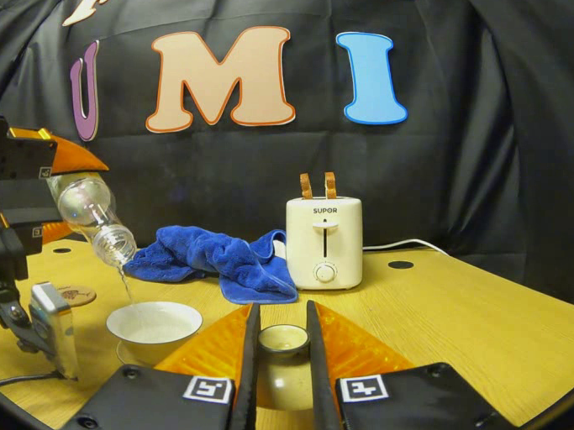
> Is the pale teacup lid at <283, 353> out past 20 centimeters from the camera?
no
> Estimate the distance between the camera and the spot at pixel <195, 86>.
61.9 centimeters
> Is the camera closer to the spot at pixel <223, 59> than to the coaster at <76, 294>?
no
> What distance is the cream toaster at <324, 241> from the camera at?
43.3 centimeters
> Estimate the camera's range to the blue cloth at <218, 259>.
45.3 centimeters
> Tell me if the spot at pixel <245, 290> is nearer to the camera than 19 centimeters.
no
